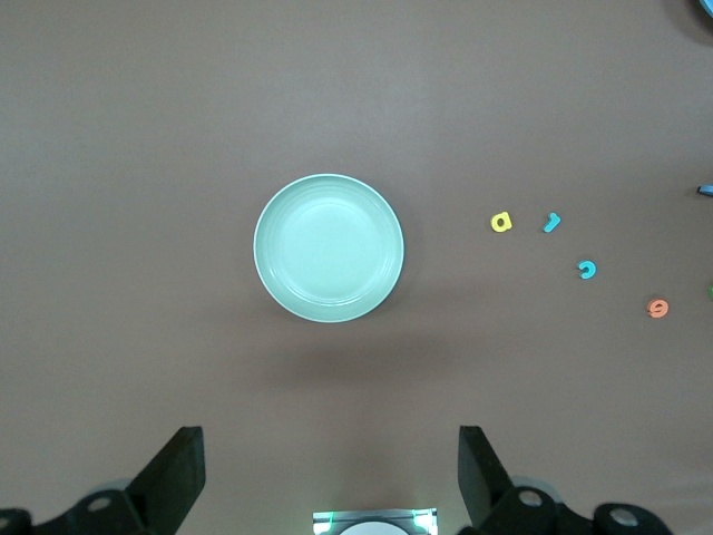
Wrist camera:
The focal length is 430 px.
If I'm looking through this camera, how far away is the surface at (x=392, y=227), in mm? Answer: The z-distance from the camera to the surface at (x=392, y=227) is 569 millimetres.
What's the z-distance of the surface at (x=525, y=125) from the camera, in mm? Answer: The camera depth at the surface at (x=525, y=125) is 563 millimetres.
Need to know the nearer one: the surface at (x=672, y=487) or the surface at (x=472, y=60). Answer: Of the surface at (x=472, y=60) and the surface at (x=672, y=487), the one nearer the lens is the surface at (x=472, y=60).
Report the depth value at the surface at (x=631, y=310). [mm] Answer: Seen from the camera, the surface at (x=631, y=310) lies at a depth of 610 millimetres.
If I'm looking through this camera, how far away is the surface at (x=308, y=145), in mm? Answer: From the viewpoint of this photo, the surface at (x=308, y=145) is 570 millimetres away.
the depth at the surface at (x=287, y=125), in mm? Answer: The surface at (x=287, y=125) appears at a camera distance of 566 millimetres.
Find the distance between the surface at (x=631, y=310) and the surface at (x=472, y=60). [mm] Answer: The distance separating the surface at (x=631, y=310) and the surface at (x=472, y=60) is roughly 409 millimetres.
